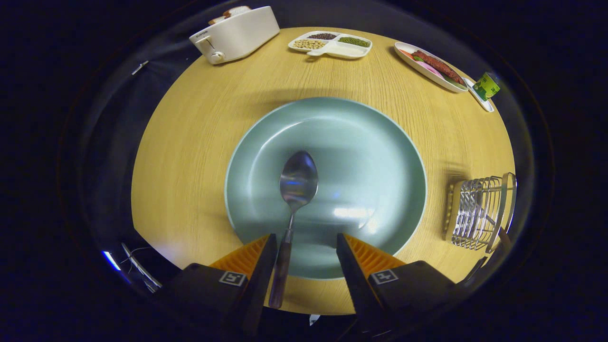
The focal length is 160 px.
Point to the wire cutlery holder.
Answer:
(479, 212)

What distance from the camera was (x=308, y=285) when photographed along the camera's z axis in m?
0.152

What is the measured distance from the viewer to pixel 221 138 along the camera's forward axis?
0.189 metres

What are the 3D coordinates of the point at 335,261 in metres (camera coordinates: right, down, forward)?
(0.030, 0.104, 0.142)

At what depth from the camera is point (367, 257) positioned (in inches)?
3.67

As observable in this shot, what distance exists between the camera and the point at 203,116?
0.200 m

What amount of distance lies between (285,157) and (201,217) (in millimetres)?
158

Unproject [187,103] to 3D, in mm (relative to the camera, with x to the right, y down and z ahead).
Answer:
(-252, -178, 214)

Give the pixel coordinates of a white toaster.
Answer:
(236, 33)

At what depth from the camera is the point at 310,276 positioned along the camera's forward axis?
0.406ft

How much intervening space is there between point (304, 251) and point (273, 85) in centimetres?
26.1

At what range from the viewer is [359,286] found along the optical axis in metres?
0.066

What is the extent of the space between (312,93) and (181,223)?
304mm

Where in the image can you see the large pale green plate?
(361, 156)

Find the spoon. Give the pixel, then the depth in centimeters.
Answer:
(293,209), 15.8 centimeters

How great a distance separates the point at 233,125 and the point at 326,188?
0.523 feet

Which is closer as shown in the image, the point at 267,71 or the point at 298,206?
the point at 298,206

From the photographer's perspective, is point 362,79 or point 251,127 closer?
point 251,127

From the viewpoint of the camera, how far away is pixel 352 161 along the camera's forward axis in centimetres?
16.2

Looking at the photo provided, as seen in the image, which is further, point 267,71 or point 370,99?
point 267,71

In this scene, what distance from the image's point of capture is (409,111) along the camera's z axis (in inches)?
6.63
